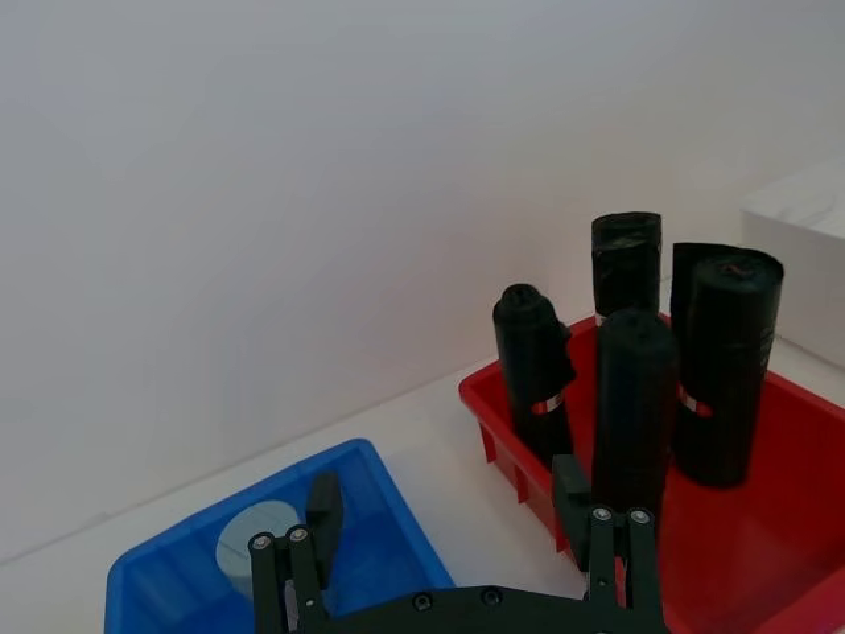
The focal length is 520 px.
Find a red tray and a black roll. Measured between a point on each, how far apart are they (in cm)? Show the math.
Red tray: pixel (753, 554), depth ≈ 30.7 cm
Black roll: pixel (532, 337), depth ≈ 29.9 cm
Offset in the image plane ≈ 18.6 cm
Depth offset = 30.7 - 29.9 = 0.8 cm
Total distance = √(offset in the image plane² + depth offset²) = √(18.6² + 0.8²) = 18.6 cm
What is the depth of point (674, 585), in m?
0.30
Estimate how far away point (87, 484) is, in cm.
41.6
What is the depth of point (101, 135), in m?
0.34
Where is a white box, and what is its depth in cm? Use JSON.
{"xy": [799, 204], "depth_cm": 48.6}
